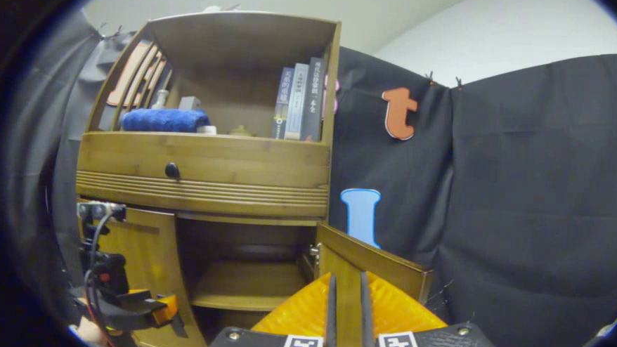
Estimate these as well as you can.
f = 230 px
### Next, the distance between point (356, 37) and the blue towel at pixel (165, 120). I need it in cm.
~248.4 centimeters

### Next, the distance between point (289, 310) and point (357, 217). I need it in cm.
~67.0 centimeters

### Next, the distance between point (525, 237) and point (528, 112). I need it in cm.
~50.6 centimeters

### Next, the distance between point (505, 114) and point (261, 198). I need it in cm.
~89.6 centimeters

